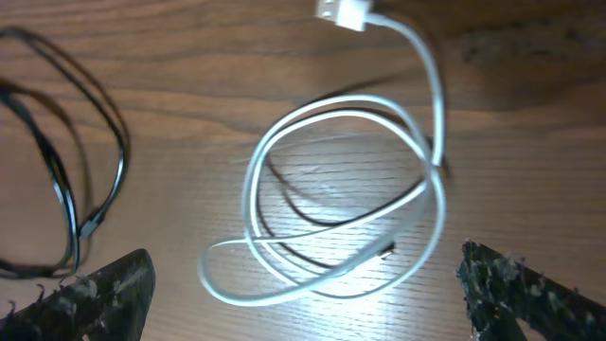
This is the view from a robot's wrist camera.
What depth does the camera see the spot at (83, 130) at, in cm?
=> about 22.0 cm
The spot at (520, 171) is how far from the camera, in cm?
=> about 15.0 cm
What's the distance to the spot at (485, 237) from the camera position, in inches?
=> about 6.4 in
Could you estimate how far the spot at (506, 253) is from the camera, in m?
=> about 0.162 m
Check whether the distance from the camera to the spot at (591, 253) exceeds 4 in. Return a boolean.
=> true
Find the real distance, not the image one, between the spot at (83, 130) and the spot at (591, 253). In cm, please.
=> about 31.6 cm
